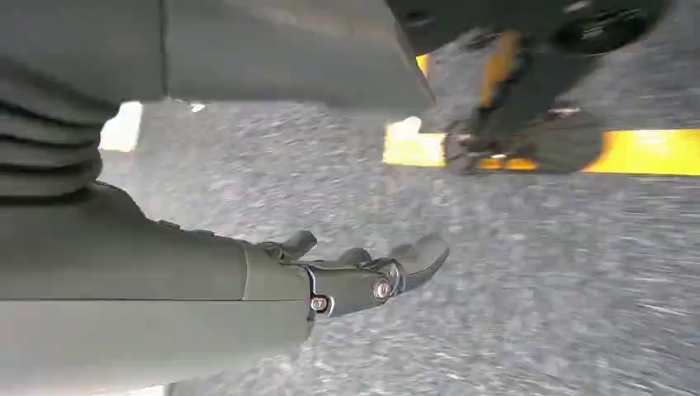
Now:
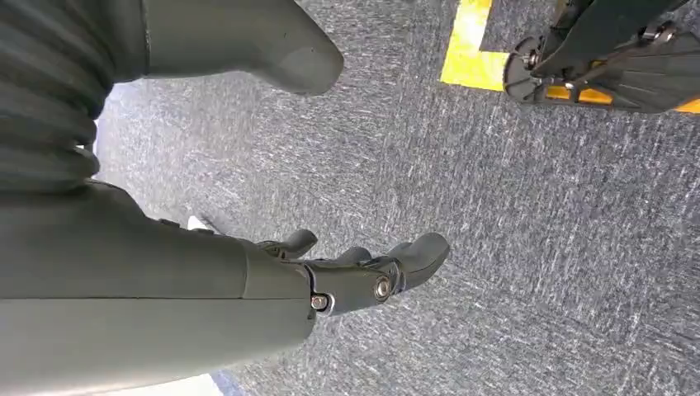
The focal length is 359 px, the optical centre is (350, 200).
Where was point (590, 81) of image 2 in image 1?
[516, 151]
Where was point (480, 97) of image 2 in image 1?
[424, 173]
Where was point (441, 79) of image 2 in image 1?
[384, 160]
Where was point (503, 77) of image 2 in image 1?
[443, 154]
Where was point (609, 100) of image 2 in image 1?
[532, 166]
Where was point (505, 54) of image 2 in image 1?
[442, 134]
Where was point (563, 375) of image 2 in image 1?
out of view
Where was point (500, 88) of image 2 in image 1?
[441, 164]
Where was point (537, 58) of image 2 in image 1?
[470, 135]
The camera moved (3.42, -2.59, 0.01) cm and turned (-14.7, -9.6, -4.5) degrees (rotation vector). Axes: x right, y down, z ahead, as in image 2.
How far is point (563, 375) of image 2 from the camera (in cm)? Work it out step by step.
Match in image 1: out of view, so can't triangulate
Depth by eye ≈ 55.4 cm
